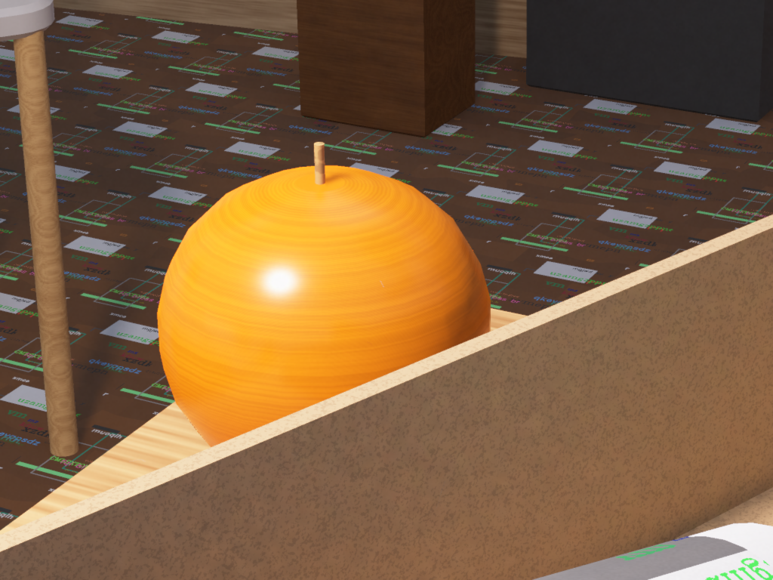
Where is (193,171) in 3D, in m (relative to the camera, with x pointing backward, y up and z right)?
(-2.942, 0.153, -0.248)

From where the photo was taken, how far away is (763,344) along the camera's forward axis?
551 millimetres

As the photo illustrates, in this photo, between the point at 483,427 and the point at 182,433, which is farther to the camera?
the point at 182,433

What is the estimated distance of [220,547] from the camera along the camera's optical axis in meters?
0.45

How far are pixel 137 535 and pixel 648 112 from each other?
8.932ft

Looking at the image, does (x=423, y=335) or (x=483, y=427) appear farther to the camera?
(x=423, y=335)

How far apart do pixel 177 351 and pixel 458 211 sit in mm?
2252

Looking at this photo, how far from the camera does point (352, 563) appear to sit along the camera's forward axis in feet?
1.56

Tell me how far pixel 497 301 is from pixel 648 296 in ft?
6.71

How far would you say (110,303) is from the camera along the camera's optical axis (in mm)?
2575

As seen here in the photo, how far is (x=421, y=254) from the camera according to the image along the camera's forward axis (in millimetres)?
550

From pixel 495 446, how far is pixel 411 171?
2439 mm

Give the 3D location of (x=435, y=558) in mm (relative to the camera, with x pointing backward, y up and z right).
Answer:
(-493, -58, 10)

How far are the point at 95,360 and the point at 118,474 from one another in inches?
73.52

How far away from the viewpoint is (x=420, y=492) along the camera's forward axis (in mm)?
483

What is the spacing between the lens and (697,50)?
306.3 centimetres

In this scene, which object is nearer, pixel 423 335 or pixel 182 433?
pixel 423 335

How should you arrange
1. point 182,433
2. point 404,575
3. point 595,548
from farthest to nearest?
point 182,433 > point 595,548 > point 404,575

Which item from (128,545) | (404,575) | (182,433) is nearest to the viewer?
(128,545)

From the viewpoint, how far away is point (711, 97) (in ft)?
10.10

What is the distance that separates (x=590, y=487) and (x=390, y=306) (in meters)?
0.06

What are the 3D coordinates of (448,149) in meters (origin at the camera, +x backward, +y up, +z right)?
(-2.993, 0.183, 0.081)

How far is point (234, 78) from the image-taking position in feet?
10.73
